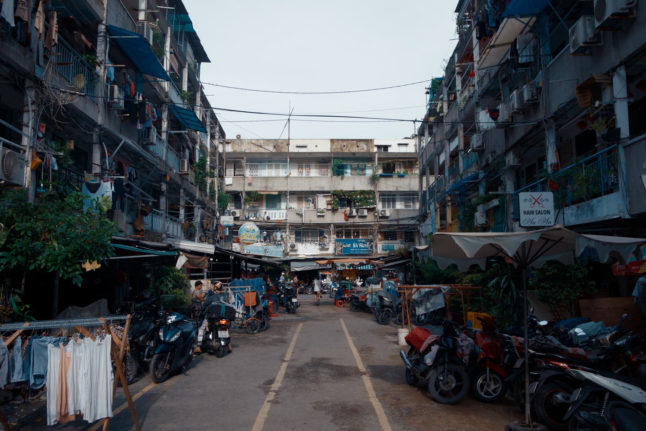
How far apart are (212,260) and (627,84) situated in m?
19.1

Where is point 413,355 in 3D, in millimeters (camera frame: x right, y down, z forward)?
(1550, 2386, 8125)

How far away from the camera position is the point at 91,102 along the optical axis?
12.4m

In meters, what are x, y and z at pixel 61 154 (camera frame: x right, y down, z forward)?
(-5.74, -1.35, 10.42)

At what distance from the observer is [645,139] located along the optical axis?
8.27 m

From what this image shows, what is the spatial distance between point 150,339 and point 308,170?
30572 mm

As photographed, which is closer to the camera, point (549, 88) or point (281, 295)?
point (549, 88)

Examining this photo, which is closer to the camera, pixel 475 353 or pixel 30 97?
pixel 475 353

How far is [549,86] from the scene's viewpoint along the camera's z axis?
489 inches

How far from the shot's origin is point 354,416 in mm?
6164

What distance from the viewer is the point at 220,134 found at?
35344 millimetres

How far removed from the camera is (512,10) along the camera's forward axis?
39.5 feet

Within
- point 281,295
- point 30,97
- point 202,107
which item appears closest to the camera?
point 30,97

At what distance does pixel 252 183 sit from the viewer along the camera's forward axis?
122 feet

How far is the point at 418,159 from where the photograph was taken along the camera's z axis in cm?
3619

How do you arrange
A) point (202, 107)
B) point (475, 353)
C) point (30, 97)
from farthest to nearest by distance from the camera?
point (202, 107) → point (30, 97) → point (475, 353)

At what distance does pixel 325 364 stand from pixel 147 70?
1174 cm

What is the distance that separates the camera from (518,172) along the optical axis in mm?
17375

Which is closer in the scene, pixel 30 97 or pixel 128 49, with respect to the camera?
pixel 30 97

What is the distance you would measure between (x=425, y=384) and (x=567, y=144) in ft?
30.5

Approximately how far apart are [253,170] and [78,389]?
34.1 meters

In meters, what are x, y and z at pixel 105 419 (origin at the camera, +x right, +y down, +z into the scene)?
(-2.32, 2.18, 5.07)

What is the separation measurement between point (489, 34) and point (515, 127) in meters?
3.15
